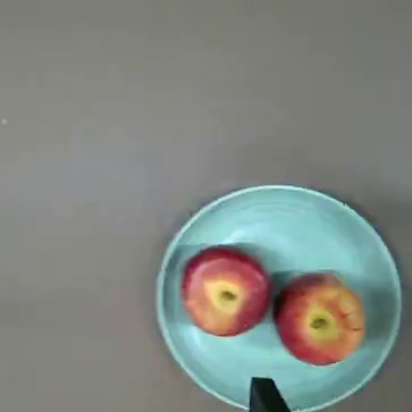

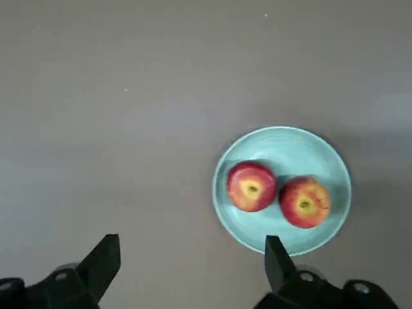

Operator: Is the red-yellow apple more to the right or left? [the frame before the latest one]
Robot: right
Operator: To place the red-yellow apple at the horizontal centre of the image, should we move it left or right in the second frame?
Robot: left
